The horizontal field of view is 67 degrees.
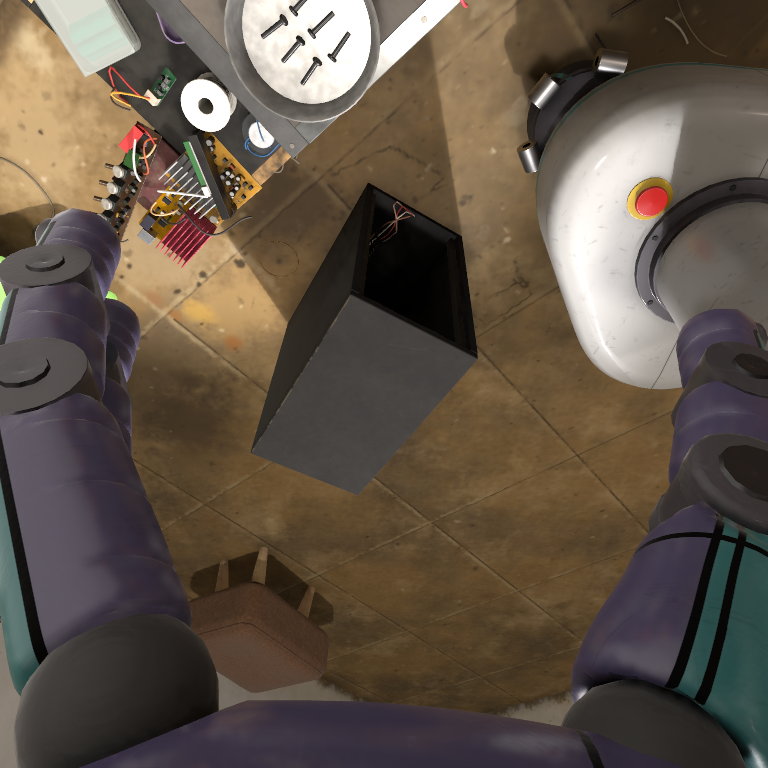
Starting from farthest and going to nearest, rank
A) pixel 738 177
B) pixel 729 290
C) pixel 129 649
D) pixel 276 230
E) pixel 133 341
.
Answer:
pixel 276 230 > pixel 738 177 > pixel 729 290 > pixel 133 341 > pixel 129 649

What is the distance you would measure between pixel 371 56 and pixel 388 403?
444 millimetres

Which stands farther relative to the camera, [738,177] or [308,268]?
[308,268]

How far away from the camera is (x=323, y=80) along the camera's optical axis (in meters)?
0.408

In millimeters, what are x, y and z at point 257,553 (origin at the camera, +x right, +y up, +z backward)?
(-342, -458, -1577)

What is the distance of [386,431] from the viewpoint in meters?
0.794

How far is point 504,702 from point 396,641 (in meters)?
0.595

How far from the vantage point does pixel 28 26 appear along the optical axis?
783 mm

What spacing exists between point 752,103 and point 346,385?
20.63 inches

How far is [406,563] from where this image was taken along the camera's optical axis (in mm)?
1579

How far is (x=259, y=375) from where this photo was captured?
3.826 feet

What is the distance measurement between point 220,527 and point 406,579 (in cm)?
53.0

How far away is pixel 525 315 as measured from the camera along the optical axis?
3.442ft

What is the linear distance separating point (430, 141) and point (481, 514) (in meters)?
0.899

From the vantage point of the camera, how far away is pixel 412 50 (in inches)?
30.84

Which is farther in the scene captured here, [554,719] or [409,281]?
[554,719]

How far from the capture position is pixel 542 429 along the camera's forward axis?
123.2cm

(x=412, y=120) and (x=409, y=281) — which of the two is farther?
(x=409, y=281)

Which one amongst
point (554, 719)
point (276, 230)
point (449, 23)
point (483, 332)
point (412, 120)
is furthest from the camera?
point (554, 719)

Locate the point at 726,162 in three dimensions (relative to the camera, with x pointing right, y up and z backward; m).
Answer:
(0.358, 0.231, -0.610)

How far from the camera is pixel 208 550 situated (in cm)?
157.7

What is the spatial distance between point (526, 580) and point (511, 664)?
514 mm

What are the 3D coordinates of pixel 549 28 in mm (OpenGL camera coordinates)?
(216, 463, -761)
